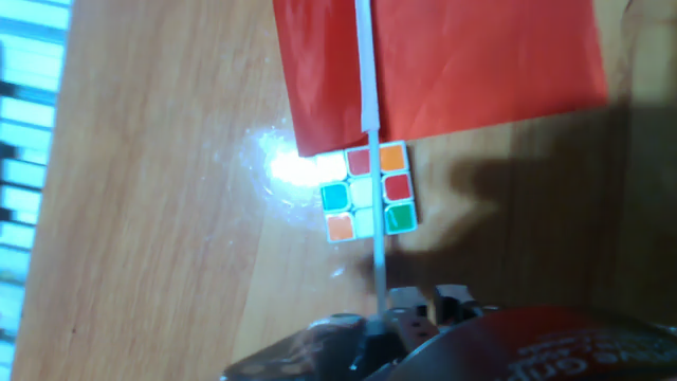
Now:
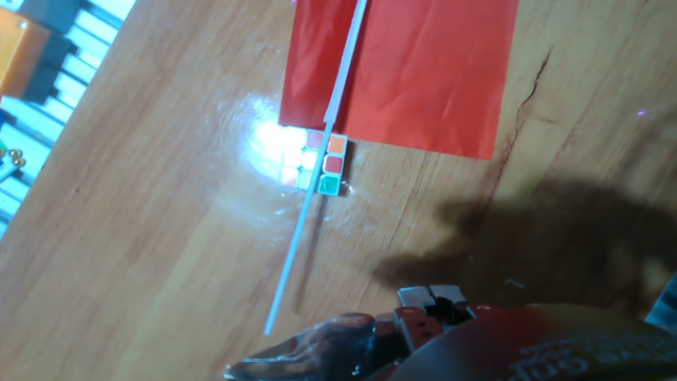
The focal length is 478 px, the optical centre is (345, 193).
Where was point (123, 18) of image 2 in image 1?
[55, 89]
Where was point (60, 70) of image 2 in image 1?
[4, 183]
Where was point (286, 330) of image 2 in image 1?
out of view
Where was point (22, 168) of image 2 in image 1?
[0, 324]
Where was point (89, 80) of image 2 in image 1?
[42, 184]
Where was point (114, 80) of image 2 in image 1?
[72, 173]
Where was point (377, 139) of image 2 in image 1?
[438, 130]
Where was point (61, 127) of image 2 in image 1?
[28, 255]
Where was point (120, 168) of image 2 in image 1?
[116, 284]
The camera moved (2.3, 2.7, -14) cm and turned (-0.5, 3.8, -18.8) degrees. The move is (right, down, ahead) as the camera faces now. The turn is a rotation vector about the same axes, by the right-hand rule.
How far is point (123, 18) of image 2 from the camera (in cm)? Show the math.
Match in image 1: (55, 89)
Lens distortion: small
With the camera's turn undone = (55, 89) rotated by (0.5, -3.8, 18.8) degrees = (62, -17)
Parallax in x = 62 - 123 = -61 px
Pixels from centre = 62 - 345 = -283 px
Depth = (focal length * move right - pixels from centre * move ahead) / parallax = (478 * 2.3 - (-283) * (-14)) / (-61) = (1099.4 - 3962) / (-61) = -2862.6 / (-61) = 46.9 cm
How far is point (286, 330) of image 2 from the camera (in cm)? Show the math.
Match in image 1: out of view, so can't triangulate
Depth ~ 48.8 cm
